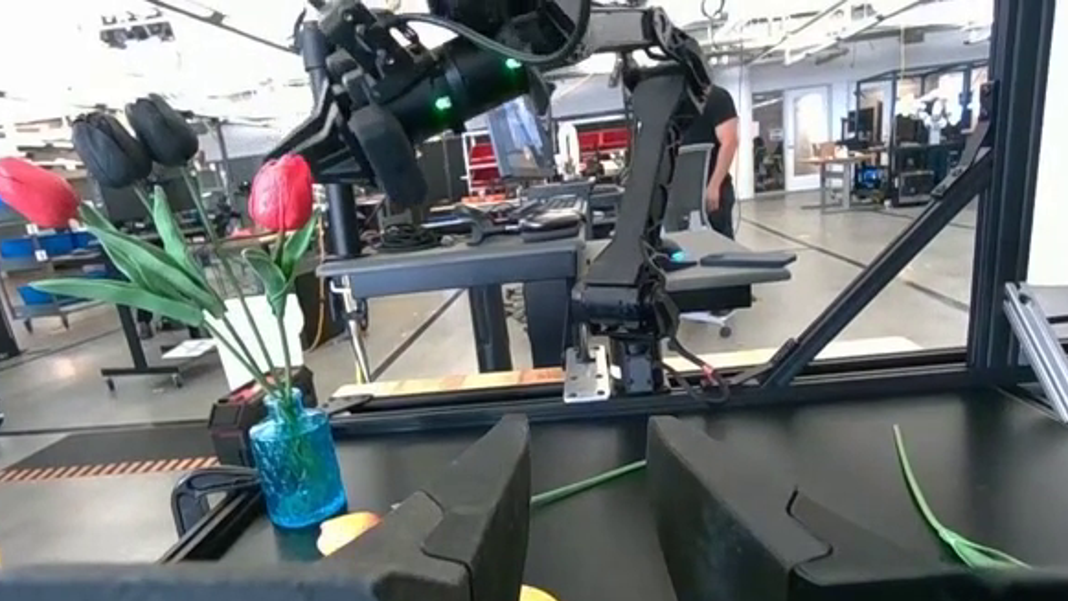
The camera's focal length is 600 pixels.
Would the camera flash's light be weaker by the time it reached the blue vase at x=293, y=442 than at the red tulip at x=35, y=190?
Yes
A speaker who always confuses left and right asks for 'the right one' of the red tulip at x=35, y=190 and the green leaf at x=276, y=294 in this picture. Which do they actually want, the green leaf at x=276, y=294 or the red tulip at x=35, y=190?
The red tulip
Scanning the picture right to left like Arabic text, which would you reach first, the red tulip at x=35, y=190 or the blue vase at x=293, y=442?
The blue vase
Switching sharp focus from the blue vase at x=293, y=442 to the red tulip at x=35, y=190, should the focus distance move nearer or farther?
Nearer
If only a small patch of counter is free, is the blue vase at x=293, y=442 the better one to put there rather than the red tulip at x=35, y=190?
No
